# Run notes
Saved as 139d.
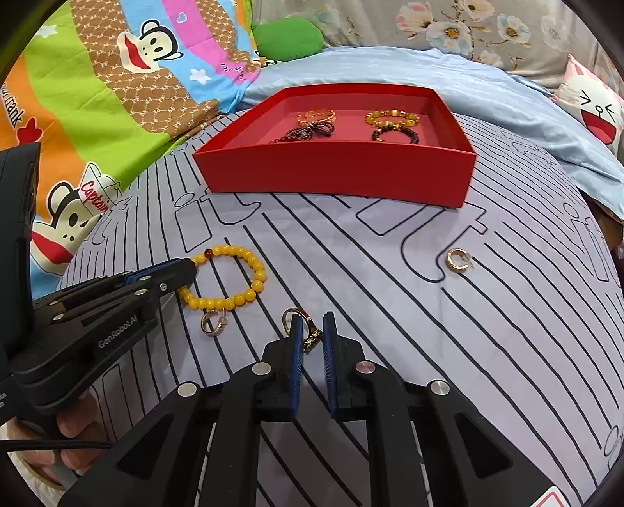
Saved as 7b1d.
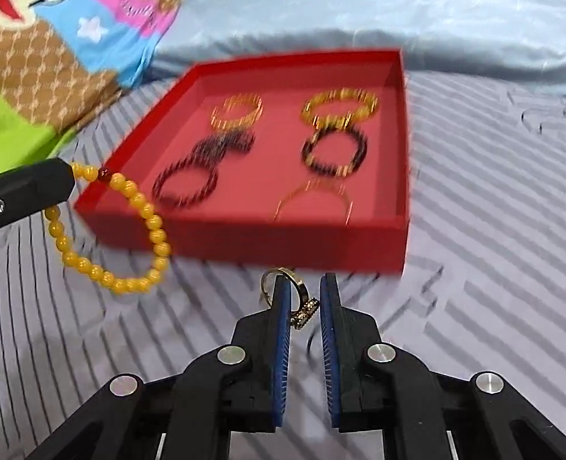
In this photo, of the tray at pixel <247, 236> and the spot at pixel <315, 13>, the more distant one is the spot at pixel <315, 13>.
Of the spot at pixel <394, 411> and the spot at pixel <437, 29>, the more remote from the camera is the spot at pixel <437, 29>.
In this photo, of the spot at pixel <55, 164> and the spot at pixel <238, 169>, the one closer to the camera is the spot at pixel <55, 164>.
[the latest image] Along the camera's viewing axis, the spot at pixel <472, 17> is 398 mm out.
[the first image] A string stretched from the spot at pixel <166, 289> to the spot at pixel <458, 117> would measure 443 mm.
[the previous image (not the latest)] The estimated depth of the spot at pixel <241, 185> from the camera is 212 mm.
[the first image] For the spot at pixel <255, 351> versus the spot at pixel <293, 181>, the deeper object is the spot at pixel <293, 181>.
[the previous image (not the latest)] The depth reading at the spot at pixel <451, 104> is 323 mm.
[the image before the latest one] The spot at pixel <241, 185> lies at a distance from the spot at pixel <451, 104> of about 409 mm.
